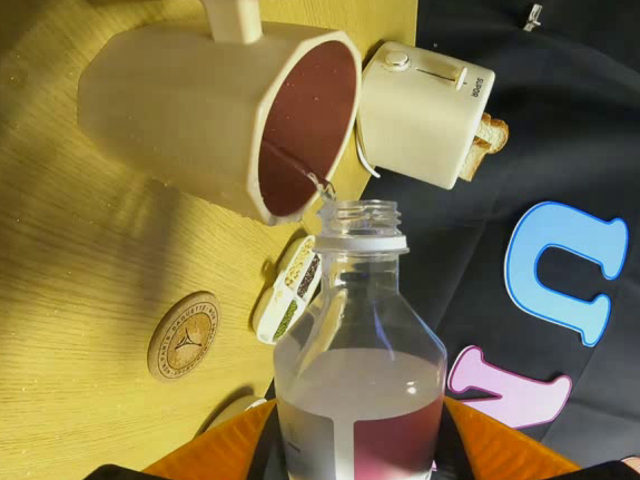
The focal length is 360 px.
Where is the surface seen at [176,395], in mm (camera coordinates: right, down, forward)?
(-135, 158, 285)

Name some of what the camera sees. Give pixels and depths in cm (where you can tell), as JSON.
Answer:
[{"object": "small cream toaster", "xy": [422, 114], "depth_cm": 39.0}, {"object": "round wooden coaster", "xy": [184, 335], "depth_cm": 27.4}, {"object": "clear plastic bottle", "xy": [358, 370]}, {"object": "cream cup", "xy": [224, 114], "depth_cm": 8.2}]

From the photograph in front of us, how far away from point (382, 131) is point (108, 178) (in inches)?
14.76

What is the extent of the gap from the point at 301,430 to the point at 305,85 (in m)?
0.143

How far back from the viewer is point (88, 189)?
0.152 metres

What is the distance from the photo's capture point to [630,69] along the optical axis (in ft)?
2.252

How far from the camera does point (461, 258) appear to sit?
0.709 metres

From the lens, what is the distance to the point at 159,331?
0.800ft

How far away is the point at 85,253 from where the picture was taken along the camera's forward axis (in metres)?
0.162

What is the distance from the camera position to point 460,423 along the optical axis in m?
0.105

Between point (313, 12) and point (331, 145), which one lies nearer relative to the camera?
point (331, 145)

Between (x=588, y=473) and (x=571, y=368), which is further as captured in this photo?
(x=571, y=368)

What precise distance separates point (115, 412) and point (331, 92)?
0.881 feet

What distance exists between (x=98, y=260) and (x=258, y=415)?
0.413 feet

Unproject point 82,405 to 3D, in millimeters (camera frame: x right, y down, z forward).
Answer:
(-157, 117, 172)

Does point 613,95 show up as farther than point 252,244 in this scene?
Yes

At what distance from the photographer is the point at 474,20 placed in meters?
0.815

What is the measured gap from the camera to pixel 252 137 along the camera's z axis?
0.080m
